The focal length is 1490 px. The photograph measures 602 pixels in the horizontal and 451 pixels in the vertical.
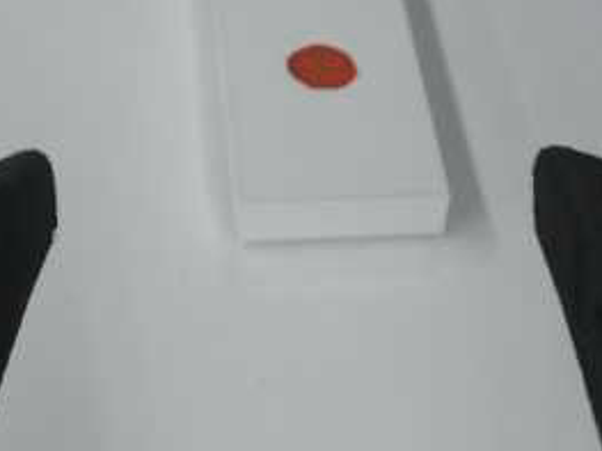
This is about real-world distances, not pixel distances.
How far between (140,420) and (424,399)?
64 millimetres

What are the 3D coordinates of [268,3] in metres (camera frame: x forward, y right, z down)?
(0.408, -0.009, -0.062)

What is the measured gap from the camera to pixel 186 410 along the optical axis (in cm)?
33.8

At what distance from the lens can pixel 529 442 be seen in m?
0.331

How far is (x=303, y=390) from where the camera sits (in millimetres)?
341

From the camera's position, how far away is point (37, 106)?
0.404 m

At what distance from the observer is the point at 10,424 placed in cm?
33.7

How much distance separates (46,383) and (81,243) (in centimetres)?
4.2

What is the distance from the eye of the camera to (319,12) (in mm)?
405

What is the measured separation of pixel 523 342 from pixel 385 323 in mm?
32

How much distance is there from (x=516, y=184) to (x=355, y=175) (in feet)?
0.151

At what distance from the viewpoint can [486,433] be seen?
1.092 ft

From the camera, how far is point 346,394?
340mm

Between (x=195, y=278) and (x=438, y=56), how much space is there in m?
0.099

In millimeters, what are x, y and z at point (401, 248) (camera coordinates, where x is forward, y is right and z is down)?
(367, 25, 5)

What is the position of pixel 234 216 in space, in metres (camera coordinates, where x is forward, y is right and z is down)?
(0.372, -0.016, -0.003)

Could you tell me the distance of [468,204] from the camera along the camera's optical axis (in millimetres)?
376

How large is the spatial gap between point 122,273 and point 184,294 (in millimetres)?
17
